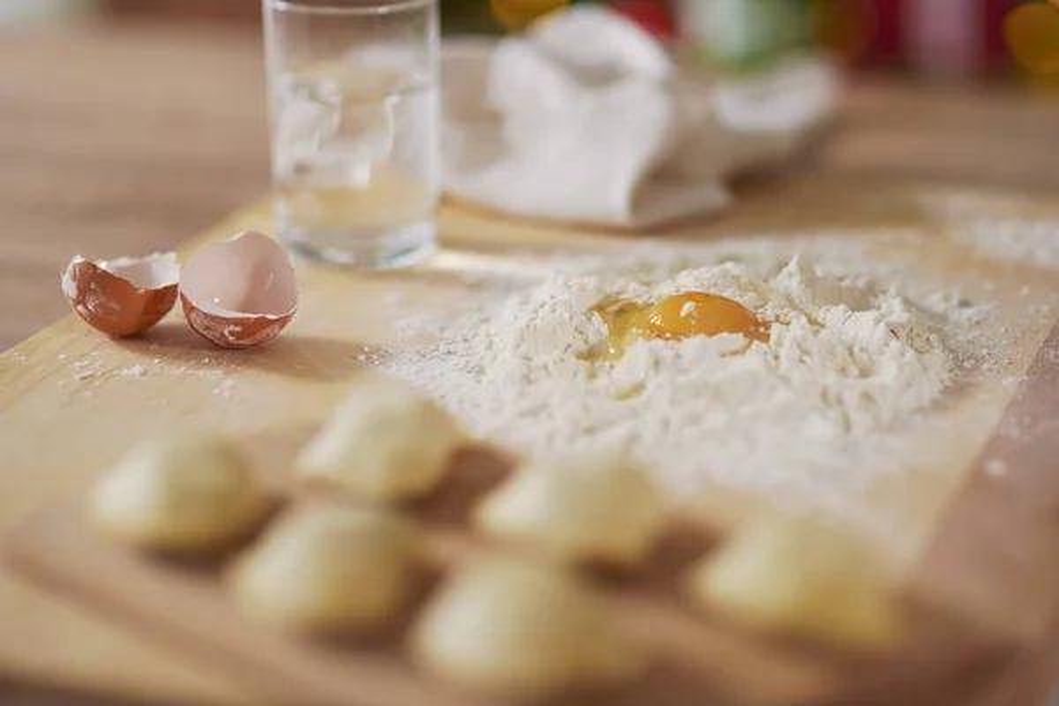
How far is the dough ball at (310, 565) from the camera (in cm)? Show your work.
Edge pixels: (230, 568), (412, 567)
Actual span ~ 4.7 cm
Span in pixels = sqrt((412 - 230)**2 + (568 - 567)**2) = 182 px
Focal length ~ 1910 px
Distance = focal length * actual span / span in pixels = 1910 * 4.7 / 182 = 49.3 cm
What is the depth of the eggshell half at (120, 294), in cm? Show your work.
Edge pixels: (61, 288), (178, 288)
Actual span ~ 4.0 cm
Span in pixels = 178 - 61 = 117 px
Distance = focal length * actual span / span in pixels = 1910 * 4.0 / 117 = 65.3 cm
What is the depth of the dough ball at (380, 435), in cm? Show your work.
Edge pixels: (329, 416), (441, 479)
Actual span ~ 3.7 cm
Span in pixels = sqrt((441 - 329)**2 + (479 - 416)**2) = 129 px
Distance = focal length * actual span / span in pixels = 1910 * 3.7 / 129 = 54.8 cm
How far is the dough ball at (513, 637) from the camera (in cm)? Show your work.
Edge pixels: (412, 627), (643, 660)
Actual span ~ 5.8 cm
Span in pixels = sqrt((643 - 412)**2 + (660 - 627)**2) = 233 px
Distance = focal length * actual span / span in pixels = 1910 * 5.8 / 233 = 47.5 cm
